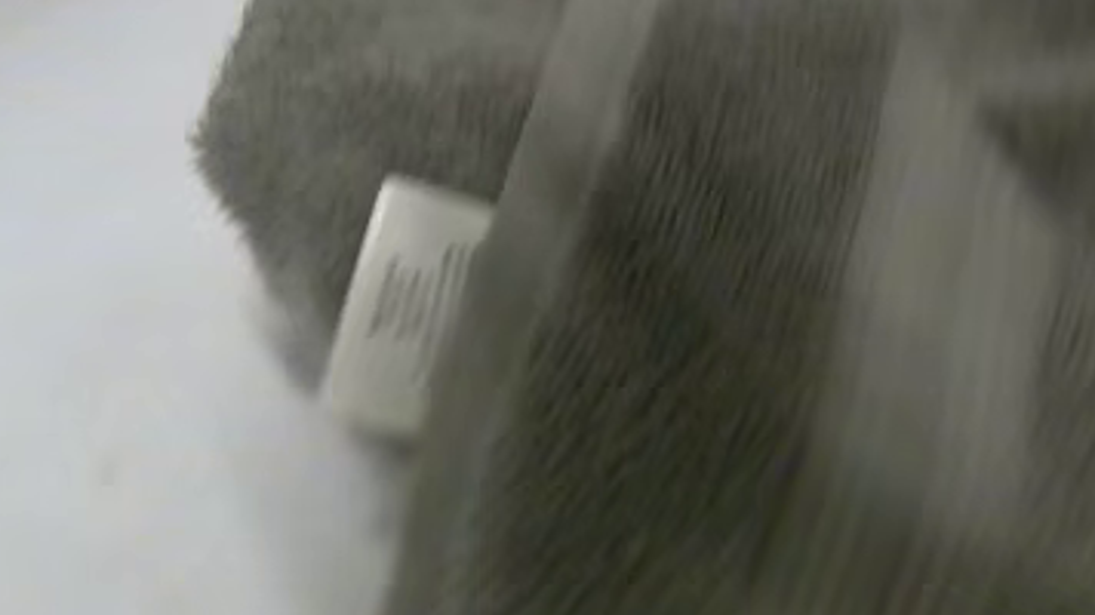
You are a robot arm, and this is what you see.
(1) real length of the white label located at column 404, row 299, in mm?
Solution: 48 mm
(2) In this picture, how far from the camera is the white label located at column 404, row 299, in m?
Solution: 0.223 m
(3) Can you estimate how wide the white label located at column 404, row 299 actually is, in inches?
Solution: 0.8 in
